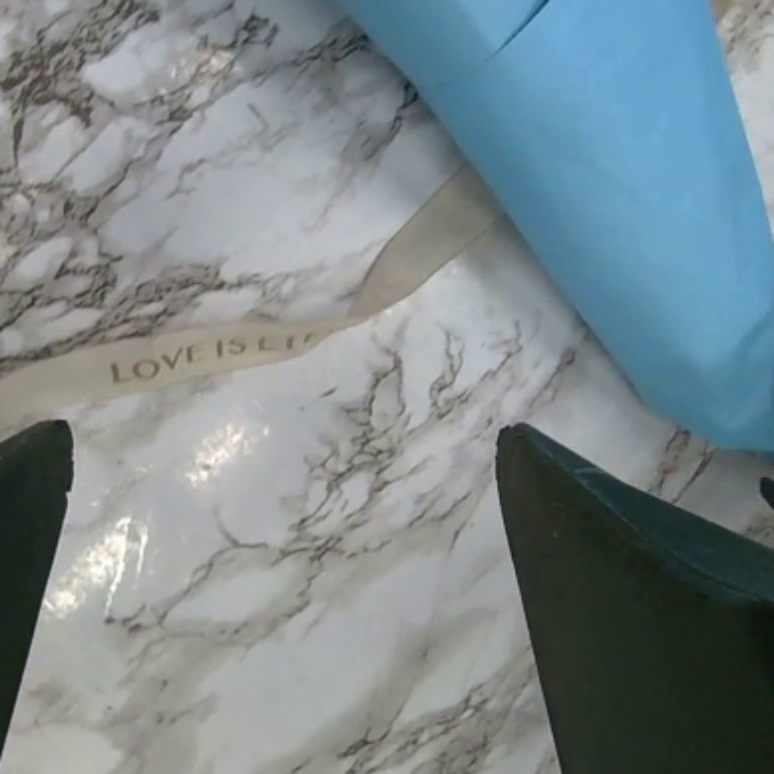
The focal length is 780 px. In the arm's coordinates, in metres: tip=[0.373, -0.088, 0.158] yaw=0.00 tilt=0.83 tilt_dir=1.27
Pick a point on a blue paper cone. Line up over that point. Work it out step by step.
Blue paper cone: pixel (544, 14)
Going straight down, the gripper lands at: (180, 362)
Error right in the picture ≈ 0.097 m
Error up in the picture ≈ 0.106 m
Picture right, in the arm's axes = (cos(yaw), sin(yaw)) = (cos(0.00), sin(0.00)) = (1.000, 0.000)
Picture up, in the arm's axes = (-sin(yaw), cos(yaw)) = (0.000, 1.000)
Move = error right * picture right + error up * picture up = 0.097 * (1.000, 0.000) + 0.106 * (0.000, 1.000) = (0.097, 0.106) m
New position = tip + move = (0.373, -0.088) + (0.097, 0.106) = (0.470, 0.018) m
Distance to move = sqrt(0.097^2 + 0.106^2) = 0.144 m
Lined up already (within 0.02 m)? 0.144 >= 0.02, so no
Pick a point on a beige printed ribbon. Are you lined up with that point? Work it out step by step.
Beige printed ribbon: pixel (98, 373)
Going straight down, the gripper lands at: (180, 362)
Error right in the picture ≈ -0.028 m
Error up in the picture ≈ -0.003 m
Picture right, in the arm's axes = (cos(yaw), sin(yaw)) = (cos(0.00), sin(0.00)) = (1.000, 0.000)
Picture up, in the arm's axes = (-sin(yaw), cos(yaw)) = (0.000, 1.000)
Move = error right * picture right + error up * picture up = -0.028 * (1.000, 0.000) + (-0.003) * (0.000, 1.000) = (-0.028, -0.003) m
New position = tip + move = (0.373, -0.088) + (-0.028, -0.003) = (0.345, -0.091) m
Distance to move = sqrt((-0.028)^2 + (-0.003)^2) = 0.028 m
Lined up (within 0.02 m)? 0.028 >= 0.02, so no
